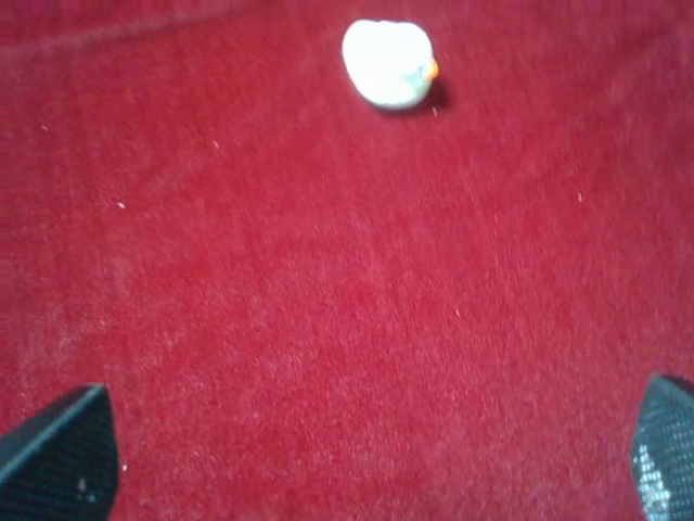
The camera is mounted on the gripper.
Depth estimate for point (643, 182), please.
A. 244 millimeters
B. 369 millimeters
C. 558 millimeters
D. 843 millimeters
B. 369 millimeters
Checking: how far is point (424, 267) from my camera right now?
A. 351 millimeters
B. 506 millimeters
A. 351 millimeters
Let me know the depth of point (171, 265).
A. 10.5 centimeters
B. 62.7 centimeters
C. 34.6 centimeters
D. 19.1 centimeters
C. 34.6 centimeters
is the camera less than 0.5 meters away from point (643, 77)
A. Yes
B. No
A. Yes
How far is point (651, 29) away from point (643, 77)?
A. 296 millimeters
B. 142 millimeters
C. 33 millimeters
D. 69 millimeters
C. 33 millimeters
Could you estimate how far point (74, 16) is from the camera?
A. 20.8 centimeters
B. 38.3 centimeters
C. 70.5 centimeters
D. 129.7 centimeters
B. 38.3 centimeters
